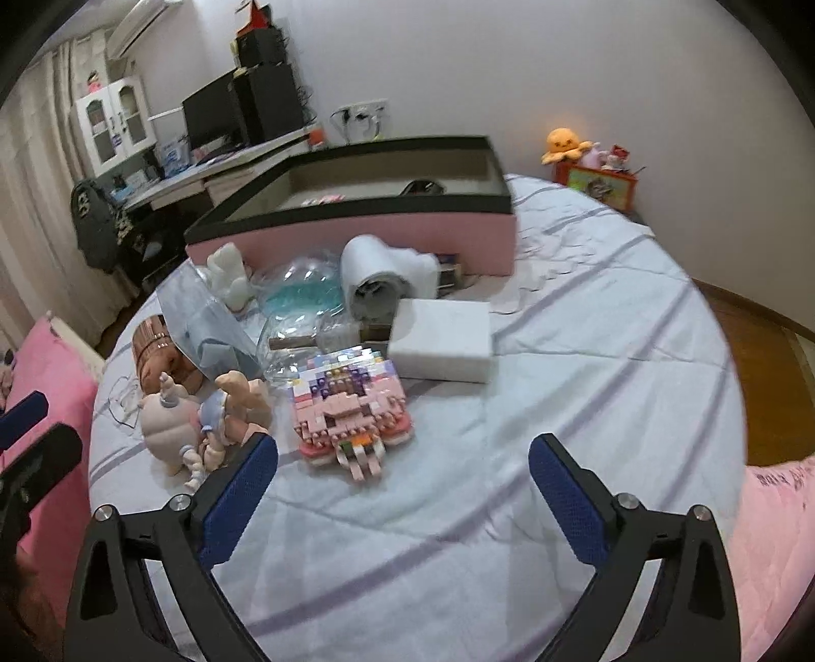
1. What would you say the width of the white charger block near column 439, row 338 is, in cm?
4.9 centimetres
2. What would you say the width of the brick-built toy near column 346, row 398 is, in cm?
4.9 centimetres
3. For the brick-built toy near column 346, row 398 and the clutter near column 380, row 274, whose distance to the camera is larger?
The clutter
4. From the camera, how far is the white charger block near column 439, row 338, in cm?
14.9 centimetres
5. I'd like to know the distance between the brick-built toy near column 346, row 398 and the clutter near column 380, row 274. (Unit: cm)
6.1 centimetres
